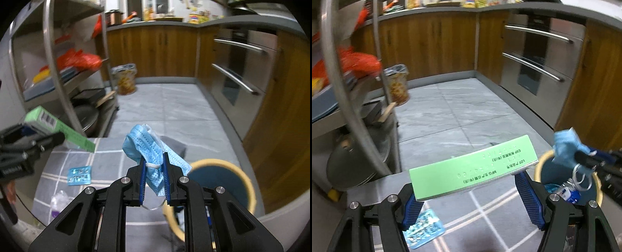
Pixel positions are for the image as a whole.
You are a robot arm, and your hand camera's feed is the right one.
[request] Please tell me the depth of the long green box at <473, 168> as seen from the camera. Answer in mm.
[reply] 74 mm.
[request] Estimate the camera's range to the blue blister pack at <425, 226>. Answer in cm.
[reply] 25.8 cm.
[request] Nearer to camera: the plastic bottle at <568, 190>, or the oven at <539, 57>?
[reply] The plastic bottle.
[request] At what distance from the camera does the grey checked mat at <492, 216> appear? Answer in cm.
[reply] 28.6 cm.
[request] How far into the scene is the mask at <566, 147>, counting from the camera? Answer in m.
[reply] 0.152 m.
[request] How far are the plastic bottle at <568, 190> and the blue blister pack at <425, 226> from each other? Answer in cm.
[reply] 49.2 cm.
